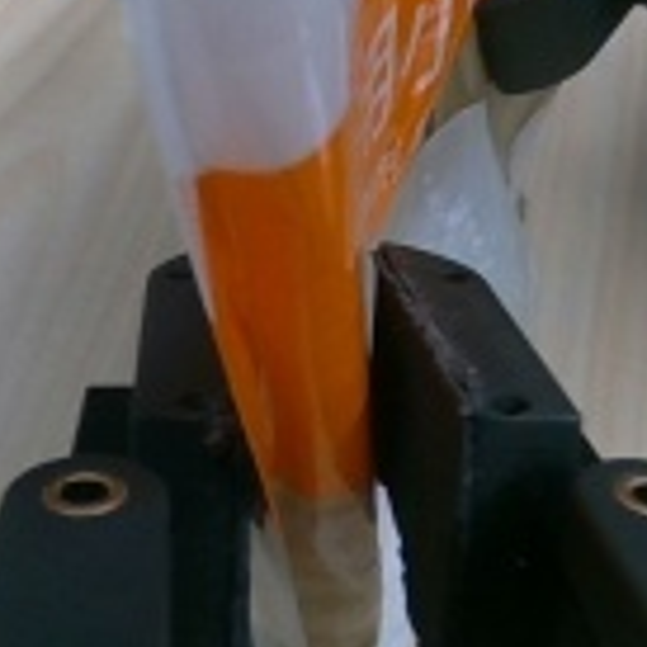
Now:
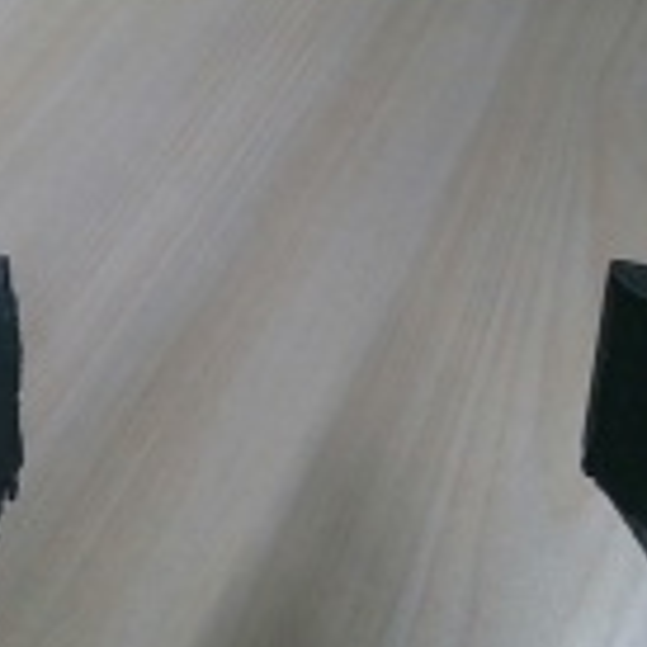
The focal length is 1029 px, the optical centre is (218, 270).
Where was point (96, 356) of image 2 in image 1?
out of view
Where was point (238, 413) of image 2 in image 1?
out of view
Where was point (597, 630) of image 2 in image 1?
out of view
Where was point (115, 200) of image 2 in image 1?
out of view
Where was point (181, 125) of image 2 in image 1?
out of view
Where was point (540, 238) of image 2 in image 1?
out of view
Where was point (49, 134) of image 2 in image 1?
out of view
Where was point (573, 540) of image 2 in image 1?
out of view
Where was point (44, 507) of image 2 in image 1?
out of view
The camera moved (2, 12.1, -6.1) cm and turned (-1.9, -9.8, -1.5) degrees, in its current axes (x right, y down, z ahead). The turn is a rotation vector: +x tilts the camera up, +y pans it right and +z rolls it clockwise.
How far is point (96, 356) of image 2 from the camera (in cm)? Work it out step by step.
In image 1: out of view, so can't triangulate
Depth ≈ 17.6 cm
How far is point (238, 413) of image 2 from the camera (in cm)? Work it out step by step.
In image 1: out of view, so can't triangulate
Depth ≈ 17.1 cm
